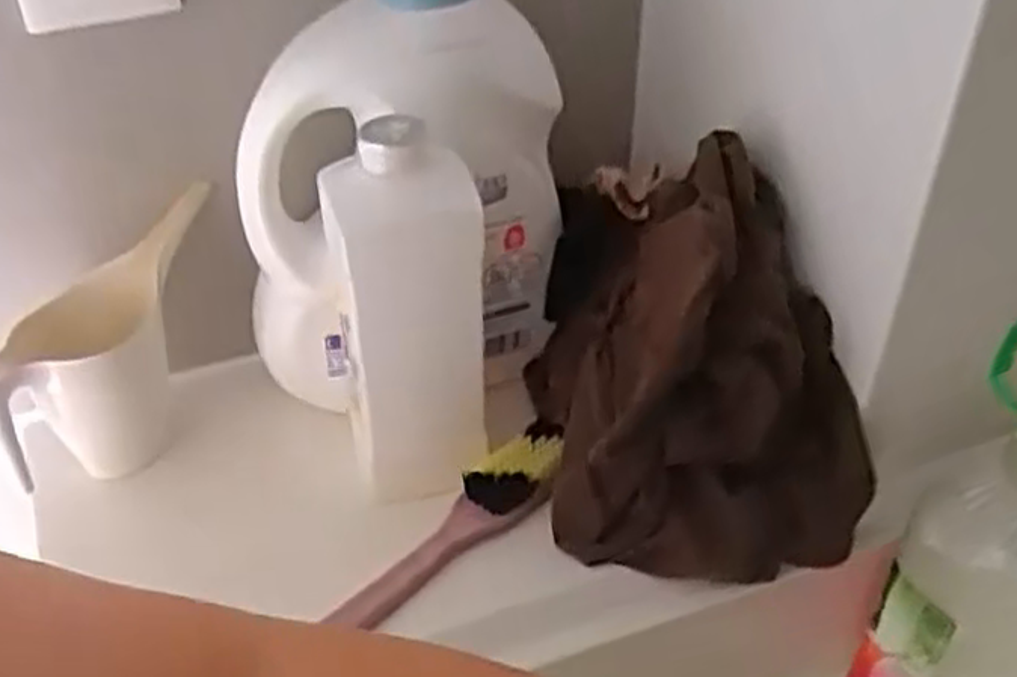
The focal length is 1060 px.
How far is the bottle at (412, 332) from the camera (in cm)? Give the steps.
Opposite edges: (387, 114), (441, 495)
True size ≈ 21.8 cm
Apparent size = √((441 - 387)² + (495 - 114)²) = 385 px
Distance from the camera = focal length × true size / apparent size = 1060 × 21.8 / 385 = 60.0 cm
